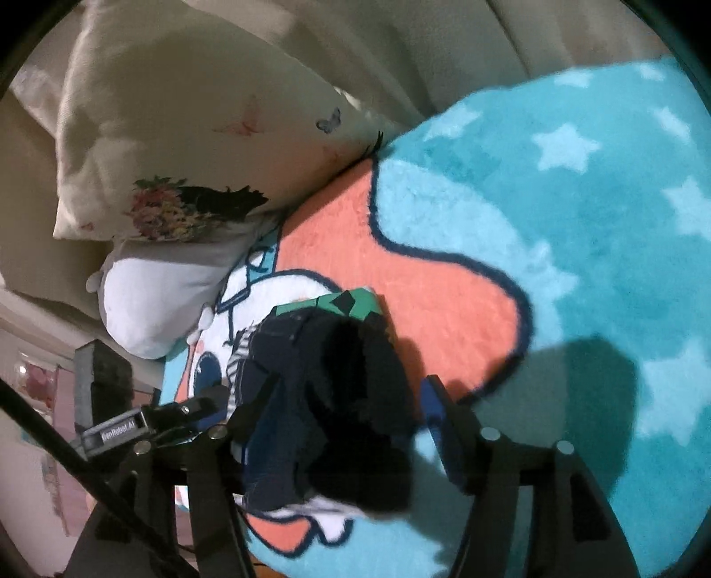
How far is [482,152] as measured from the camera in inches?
6.64

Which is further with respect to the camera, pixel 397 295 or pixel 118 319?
pixel 118 319

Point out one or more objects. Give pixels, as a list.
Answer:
- green strip (329, 307)
- pants (329, 400)

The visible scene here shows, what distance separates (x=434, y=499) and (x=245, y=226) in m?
0.340

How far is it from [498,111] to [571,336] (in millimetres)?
193

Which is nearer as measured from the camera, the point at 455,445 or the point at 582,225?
the point at 455,445

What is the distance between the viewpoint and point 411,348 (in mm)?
167

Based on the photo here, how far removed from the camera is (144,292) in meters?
0.309

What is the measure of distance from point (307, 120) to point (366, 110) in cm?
7.0

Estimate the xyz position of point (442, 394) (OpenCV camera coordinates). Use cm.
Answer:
(3.4, 3.4, 9.8)

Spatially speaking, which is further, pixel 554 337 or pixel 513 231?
pixel 513 231

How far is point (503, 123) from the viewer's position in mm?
161

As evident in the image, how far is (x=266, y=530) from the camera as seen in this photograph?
187 mm

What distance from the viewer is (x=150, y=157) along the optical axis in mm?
151

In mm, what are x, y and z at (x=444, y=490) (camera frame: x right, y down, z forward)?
(51, 102, 122)

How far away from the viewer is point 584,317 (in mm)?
105

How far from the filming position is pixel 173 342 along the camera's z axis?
0.409 meters

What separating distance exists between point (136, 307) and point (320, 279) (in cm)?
31.0
